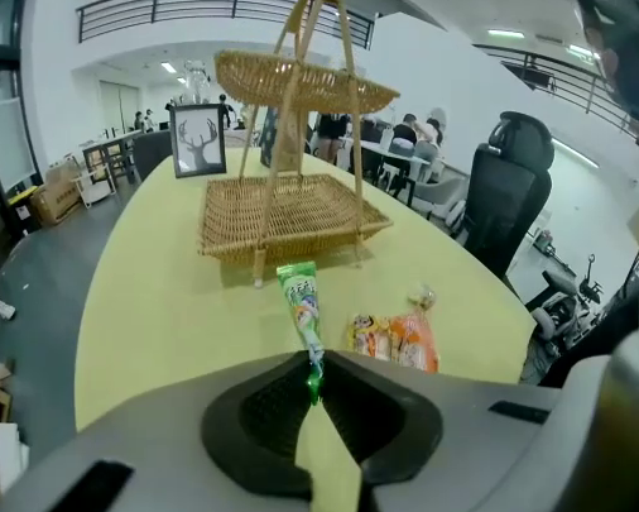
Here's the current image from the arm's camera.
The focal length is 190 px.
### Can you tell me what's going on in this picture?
A gripper holds a small wrapped item over a pale yellow-green table with a two-tier woven stand, a framed deer picture and some packaged snacks, while people sit and stand in the open room behind.

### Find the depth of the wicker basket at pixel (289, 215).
Somewhere near 0.318 meters.

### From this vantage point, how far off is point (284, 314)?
Approximately 0.198 meters.

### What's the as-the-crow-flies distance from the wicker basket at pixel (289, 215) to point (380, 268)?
Around 0.171 meters.

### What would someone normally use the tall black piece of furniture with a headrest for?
It's an office chair, used for sitting at a desk or table.

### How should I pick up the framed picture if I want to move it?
Hold it gently by the sides of the frame and keep your fingers off the front.

